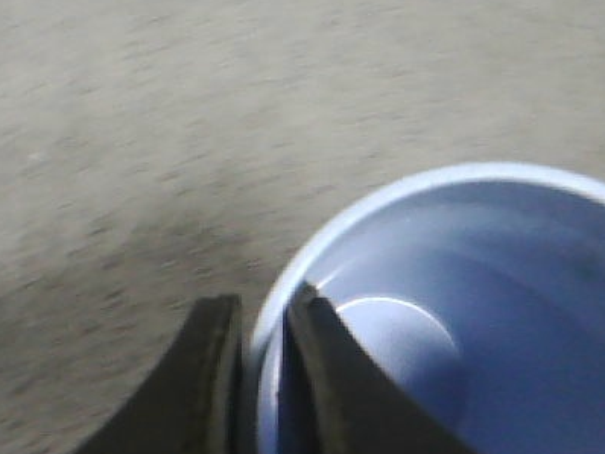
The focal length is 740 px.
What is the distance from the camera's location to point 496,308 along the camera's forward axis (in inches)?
6.86

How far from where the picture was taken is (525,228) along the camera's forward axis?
148 mm

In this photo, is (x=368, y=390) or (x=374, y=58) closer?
(x=368, y=390)

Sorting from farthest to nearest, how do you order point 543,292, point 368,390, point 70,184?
point 70,184 > point 543,292 > point 368,390

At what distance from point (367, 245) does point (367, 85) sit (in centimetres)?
17.6

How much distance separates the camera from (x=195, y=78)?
296 millimetres

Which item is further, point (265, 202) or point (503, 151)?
point (503, 151)

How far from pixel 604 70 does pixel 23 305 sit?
293mm

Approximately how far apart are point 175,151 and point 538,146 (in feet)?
0.557

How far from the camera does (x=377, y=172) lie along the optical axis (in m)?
0.315

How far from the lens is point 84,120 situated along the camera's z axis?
275 mm

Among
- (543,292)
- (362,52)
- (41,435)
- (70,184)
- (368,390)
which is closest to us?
(368,390)

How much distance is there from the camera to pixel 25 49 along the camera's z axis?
0.900ft

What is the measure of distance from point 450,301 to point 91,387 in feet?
0.428

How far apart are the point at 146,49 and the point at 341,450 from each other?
244mm

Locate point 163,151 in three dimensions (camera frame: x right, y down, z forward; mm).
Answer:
(-54, -29, 283)

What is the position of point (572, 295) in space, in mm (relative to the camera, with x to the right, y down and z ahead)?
(54, 13, 155)

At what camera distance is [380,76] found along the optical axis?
0.329m

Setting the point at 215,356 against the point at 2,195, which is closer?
the point at 215,356

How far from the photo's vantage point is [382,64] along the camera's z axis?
0.331m

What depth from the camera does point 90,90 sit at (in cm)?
27.9

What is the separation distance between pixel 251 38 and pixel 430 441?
256 millimetres

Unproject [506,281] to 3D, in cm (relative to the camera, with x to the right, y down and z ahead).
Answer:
(4.4, 1.2, 16.6)
